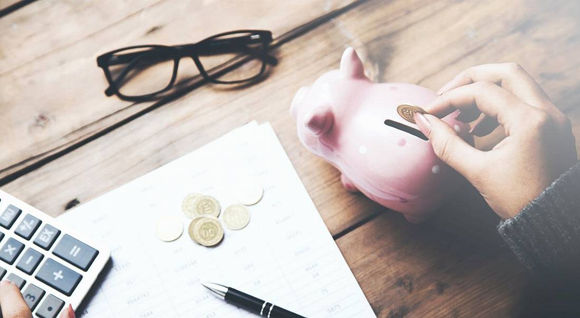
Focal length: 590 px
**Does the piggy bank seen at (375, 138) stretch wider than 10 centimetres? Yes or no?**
No.

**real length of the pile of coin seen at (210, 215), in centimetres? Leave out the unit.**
8.9

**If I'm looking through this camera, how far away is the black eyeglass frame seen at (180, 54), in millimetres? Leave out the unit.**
492

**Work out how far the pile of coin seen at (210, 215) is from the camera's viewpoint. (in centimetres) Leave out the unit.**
45.6

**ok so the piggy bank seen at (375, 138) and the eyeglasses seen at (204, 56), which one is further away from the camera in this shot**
eyeglasses

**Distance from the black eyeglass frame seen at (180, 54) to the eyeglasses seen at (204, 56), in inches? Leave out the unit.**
0.8

